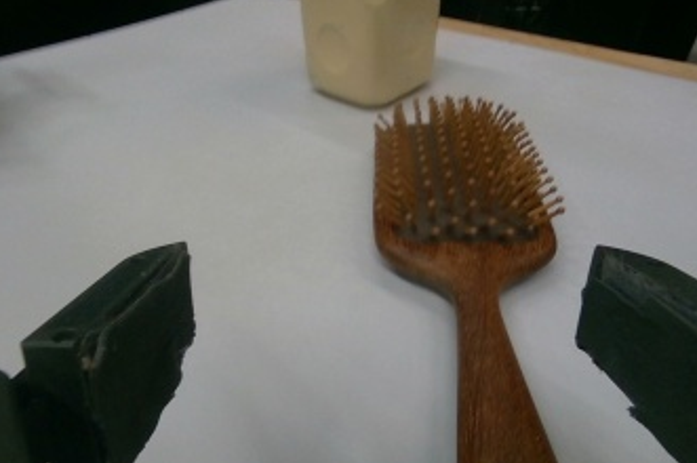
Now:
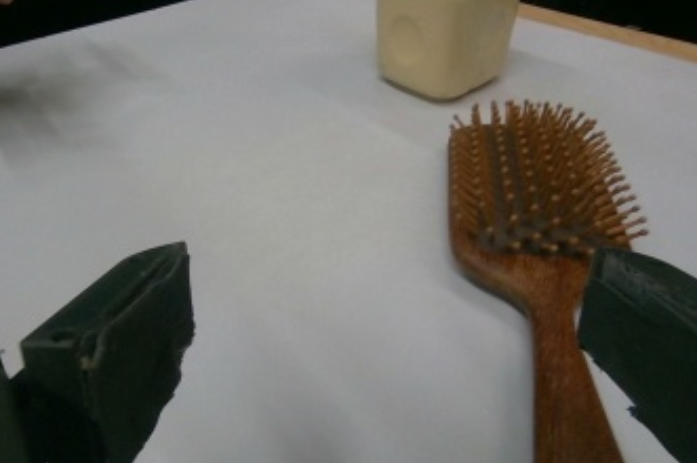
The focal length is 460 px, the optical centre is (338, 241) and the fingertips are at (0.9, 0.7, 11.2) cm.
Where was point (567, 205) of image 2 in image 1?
[485, 188]
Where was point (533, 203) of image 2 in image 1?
[450, 188]
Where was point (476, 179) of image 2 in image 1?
[395, 170]
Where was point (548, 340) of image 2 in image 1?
[471, 323]
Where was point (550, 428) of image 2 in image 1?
[472, 410]
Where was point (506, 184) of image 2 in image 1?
[423, 171]
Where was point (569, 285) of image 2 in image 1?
[492, 267]
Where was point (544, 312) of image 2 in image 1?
[467, 296]
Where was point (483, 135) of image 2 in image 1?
[405, 130]
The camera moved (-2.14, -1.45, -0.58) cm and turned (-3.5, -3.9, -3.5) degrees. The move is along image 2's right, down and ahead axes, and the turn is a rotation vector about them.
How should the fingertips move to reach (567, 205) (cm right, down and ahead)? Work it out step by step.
Match in image 1: (485, 188)
Lens distortion: small
With the camera's turn undone = (485, 188) rotated by (3.5, 3.9, 3.5) degrees = (526, 168)
Shift in x = 526 - 567 = -41 px
Pixels from centre = 526 - 338 = 188 px
Depth = (focal length * move right - pixels from centre * move ahead) / shift = (460 * (-2.14) - 188 * (-0.58)) / (-41) = (-984.4 - (-109.04)) / (-41) = -875.36 / (-41) = 21.4 cm
Right of the camera = (x - centre x) * depth / focal length = (567 - 338) * 21.4 / 460 = 10.7 cm
Down from the camera = (y - centre y) * depth / focal length = (205 - 241) * 21.4 / 460 = -1.7 cm
Offset = (right, down, depth) - fingertips = (10.7, -1.7, 21.4) - (0.9, 0.7, 11.2) = (9.8, -2.4, 10.2) cm
Is that point where the fingertips would close? no
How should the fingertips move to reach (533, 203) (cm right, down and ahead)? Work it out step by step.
Match in image 1: (450, 188)
Lens distortion: small
With the camera's turn undone = (450, 188) rotated by (3.5, 3.9, 3.5) degrees = (489, 166)
Shift in x = 489 - 533 = -44 px
Pixels from centre = 489 - 338 = 151 px
Depth = (focal length * move right - pixels from centre * move ahead) / shift = (460 * (-2.14) - 151 * (-0.58)) / (-44) = (-984.4 - (-87.58)) / (-44) = -896.82 / (-44) = 20.4 cm
Right of the camera = (x - centre x) * depth / focal length = (533 - 338) * 20.4 / 460 = 8.6 cm
Down from the camera = (y - centre y) * depth / focal length = (203 - 241) * 20.4 / 460 = -1.7 cm
Offset = (right, down, depth) - fingertips = (8.6, -1.7, 20.4) - (0.9, 0.7, 11.2) = (7.7, -2.4, 9.2) cm
Is that point where the fingertips would close? no
